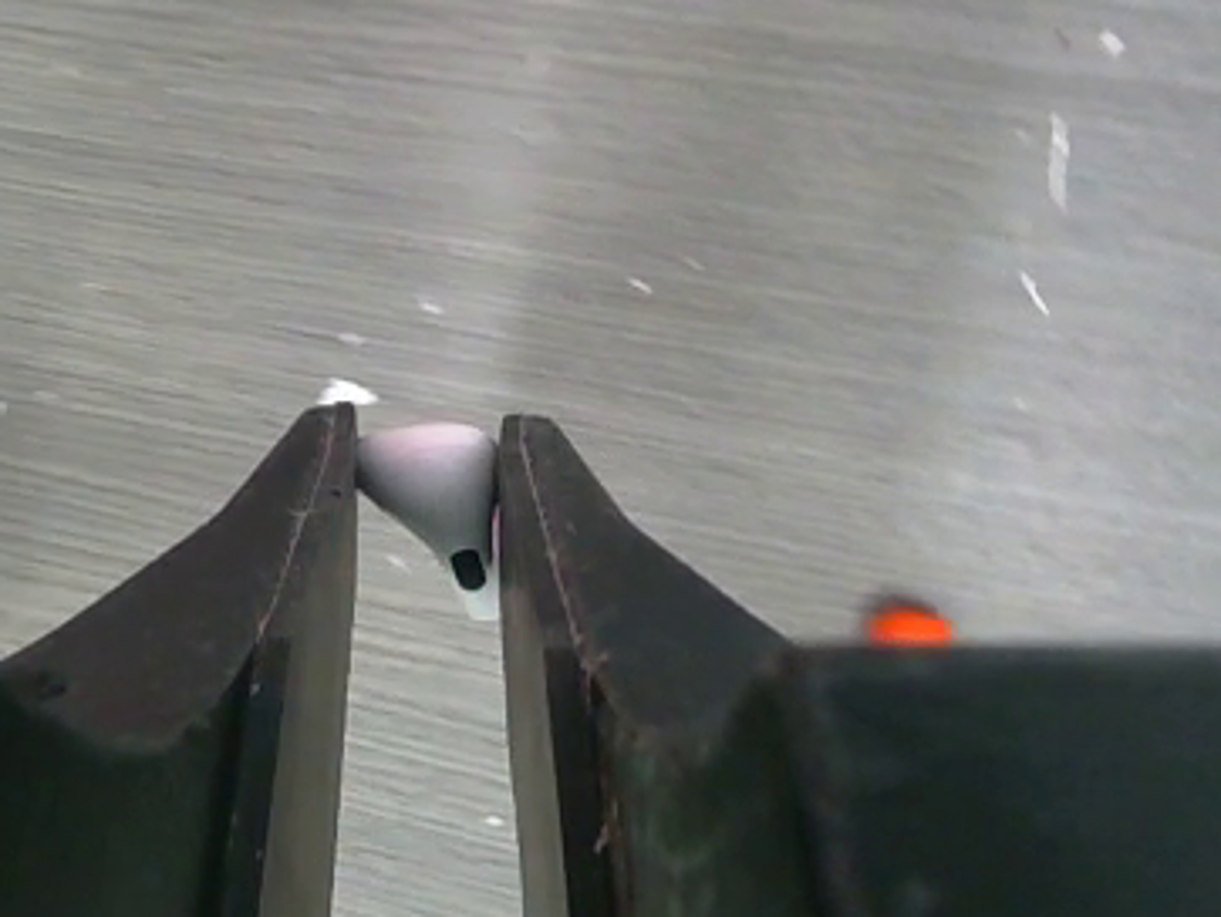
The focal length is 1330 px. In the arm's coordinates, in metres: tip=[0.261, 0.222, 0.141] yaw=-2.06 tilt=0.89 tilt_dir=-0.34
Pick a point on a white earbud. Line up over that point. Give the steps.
White earbud: at (423, 473)
Going straight down, the gripper lands at: (428, 443)
Offset right in the picture: about 0.001 m
Offset up in the picture: about -0.002 m
Picture right, in the arm's axes = (cos(yaw), sin(yaw)) = (cos(-2.06), sin(-2.06)) = (-0.470, -0.883)
Picture up, in the arm's axes = (-sin(yaw), cos(yaw)) = (0.883, -0.470)
Move = offset right * picture right + offset up * picture up = 0.001 * (-0.470, -0.883) + (-0.002) * (0.883, -0.470) = (-0.002, 0.000) m
New position = tip + move = (0.261, 0.222) + (-0.002, 0.000) = (0.259, 0.222) m
Length of the move = sqrt((-0.002)^2 + 0.000^2) = 0.002 m
Lined up already (within 0.02 m)? 0.002 < 0.02, so yes
